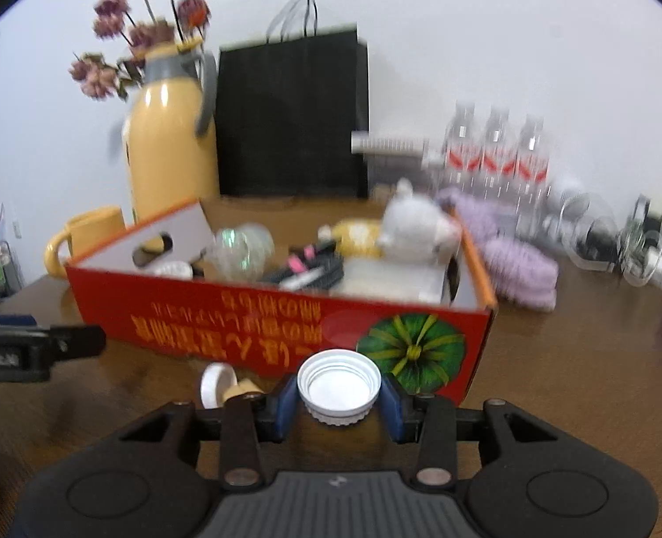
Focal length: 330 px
**Question:** Distance from camera: which is greater, the point at (376, 184) or the smaller white cap @ (218, 383)?
**Answer:** The point at (376, 184).

**Question:** Which of the two, the purple cloth @ (514, 259) or the wide white bottle cap @ (339, 388), is further from the camera?
**Answer:** The purple cloth.

**Question:** Q: distance between the point at (77, 373) and the smaller white cap @ (218, 383)?
**Answer:** 148 millimeters.

**Question:** What is the distance between the camera and the point at (329, 306)?
**Answer:** 165 millimeters.

**Question:** Compared with the point at (402, 80), is the red cardboard box @ (250, 319) farther from the camera? Yes or no?
**Answer:** No.

**Question:** The point at (77, 373) — depth?
**Answer:** 195 millimeters.

